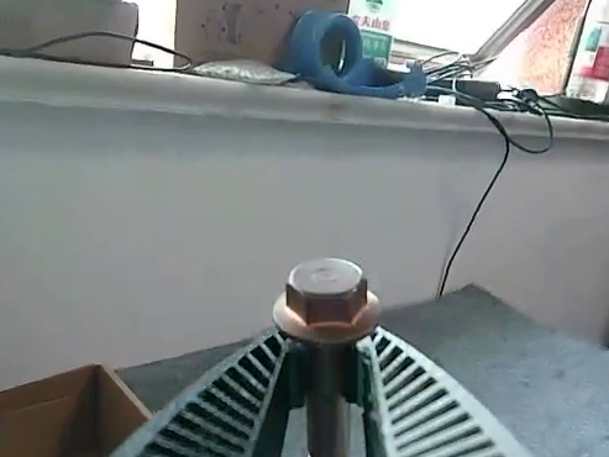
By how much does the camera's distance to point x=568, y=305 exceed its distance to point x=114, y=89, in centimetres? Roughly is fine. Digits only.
53
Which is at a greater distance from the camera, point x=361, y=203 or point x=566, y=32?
point x=566, y=32
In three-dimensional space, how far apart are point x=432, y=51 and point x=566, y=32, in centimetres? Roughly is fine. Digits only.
29
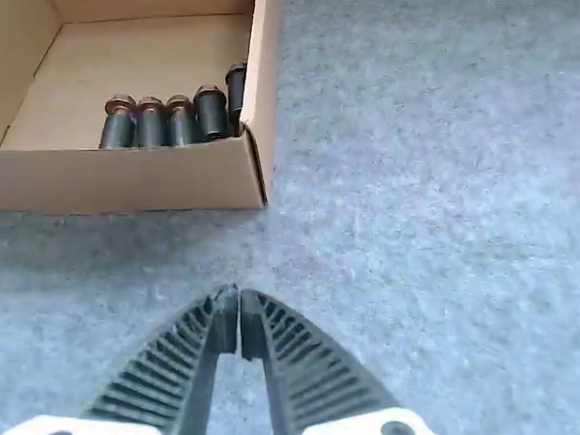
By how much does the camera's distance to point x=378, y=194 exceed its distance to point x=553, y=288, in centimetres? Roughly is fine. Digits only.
3
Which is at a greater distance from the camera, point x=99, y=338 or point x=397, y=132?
point x=397, y=132
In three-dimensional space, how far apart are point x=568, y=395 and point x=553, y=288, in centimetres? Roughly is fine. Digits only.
5
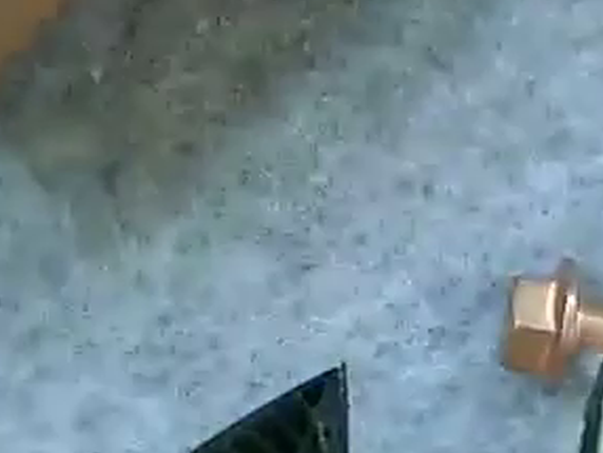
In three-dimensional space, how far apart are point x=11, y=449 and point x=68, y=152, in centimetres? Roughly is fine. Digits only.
5
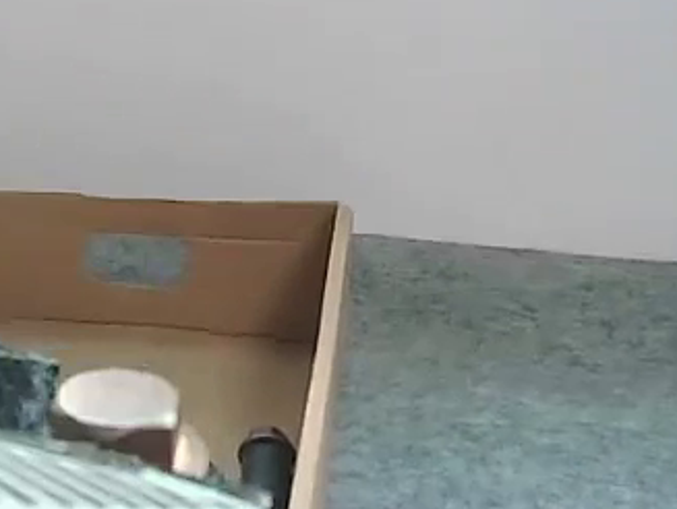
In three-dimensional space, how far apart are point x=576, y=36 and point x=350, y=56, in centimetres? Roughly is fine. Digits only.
9
